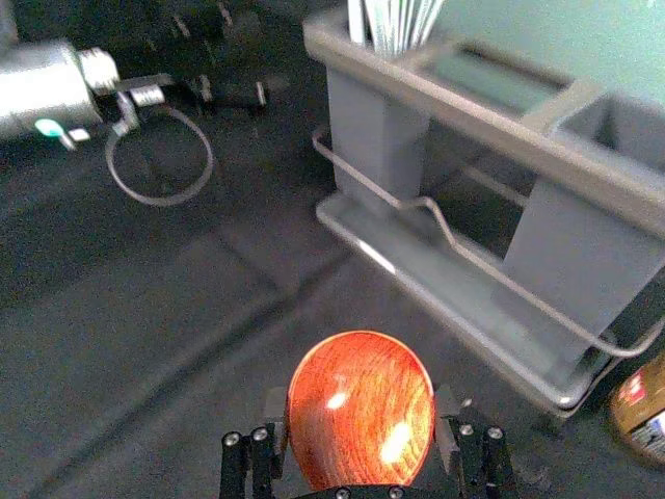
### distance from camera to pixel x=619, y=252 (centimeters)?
16.7 cm

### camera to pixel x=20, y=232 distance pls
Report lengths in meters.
0.382 m

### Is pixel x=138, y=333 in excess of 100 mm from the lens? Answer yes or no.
yes

